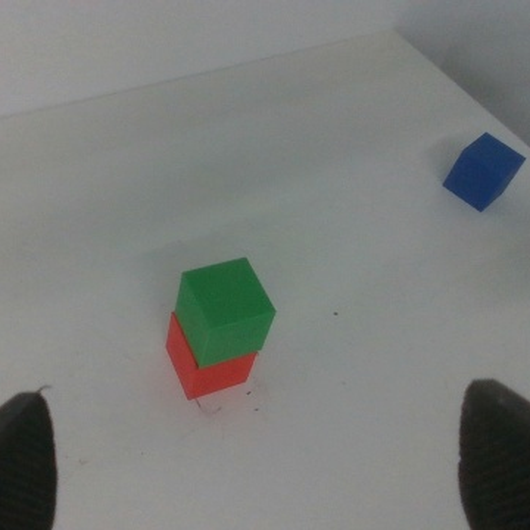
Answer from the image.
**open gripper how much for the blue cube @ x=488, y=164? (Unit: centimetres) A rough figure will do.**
6 cm

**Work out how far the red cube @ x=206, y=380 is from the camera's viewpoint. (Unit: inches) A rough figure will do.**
20 in

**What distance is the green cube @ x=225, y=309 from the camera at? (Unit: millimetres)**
448 mm

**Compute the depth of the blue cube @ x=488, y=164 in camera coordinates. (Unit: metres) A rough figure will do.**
0.67 m

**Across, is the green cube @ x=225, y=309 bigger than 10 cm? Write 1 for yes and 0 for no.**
0

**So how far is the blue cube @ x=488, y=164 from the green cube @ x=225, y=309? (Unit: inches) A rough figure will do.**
14 in

